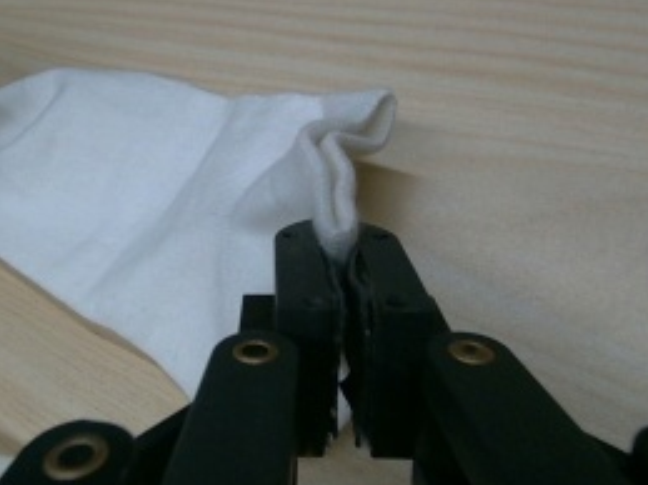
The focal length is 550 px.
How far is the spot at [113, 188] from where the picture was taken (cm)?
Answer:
The camera is 16.8 centimetres from the spot at [113, 188].
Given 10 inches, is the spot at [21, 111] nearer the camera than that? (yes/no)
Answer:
yes
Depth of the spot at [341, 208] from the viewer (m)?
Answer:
Somewhere near 0.100 metres.
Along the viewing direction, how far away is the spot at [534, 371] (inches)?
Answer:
That's 4.7 inches.
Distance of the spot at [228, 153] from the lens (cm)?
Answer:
15.9 centimetres.
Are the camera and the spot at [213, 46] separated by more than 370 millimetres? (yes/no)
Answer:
no
